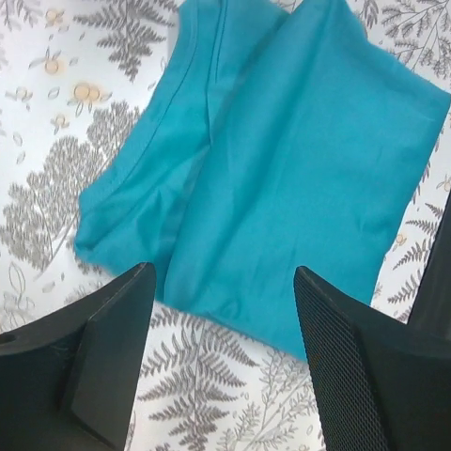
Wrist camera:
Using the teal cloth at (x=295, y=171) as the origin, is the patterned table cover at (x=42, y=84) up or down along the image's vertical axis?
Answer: up
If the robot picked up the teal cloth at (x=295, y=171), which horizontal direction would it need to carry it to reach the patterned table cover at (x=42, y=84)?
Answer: left
